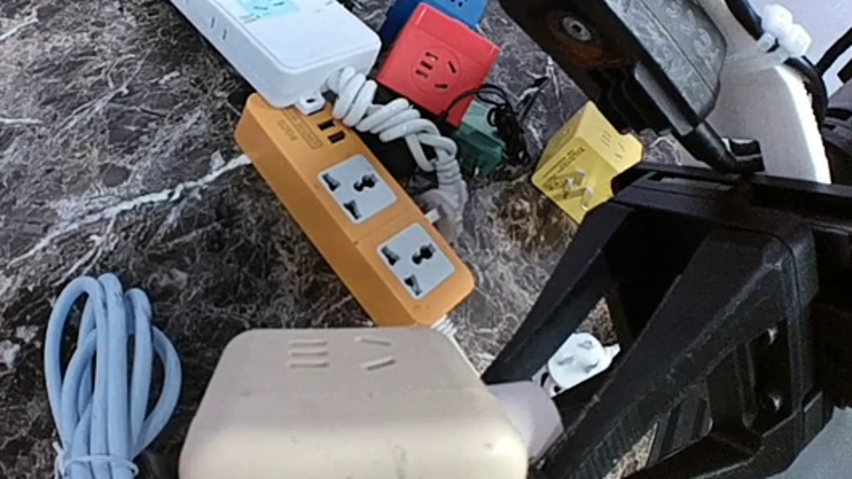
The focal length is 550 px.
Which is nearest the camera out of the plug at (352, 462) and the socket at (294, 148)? plug
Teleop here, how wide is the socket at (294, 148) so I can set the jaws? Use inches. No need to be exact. 2
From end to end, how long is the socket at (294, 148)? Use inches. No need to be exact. 6
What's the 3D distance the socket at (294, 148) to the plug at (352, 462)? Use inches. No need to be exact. 9
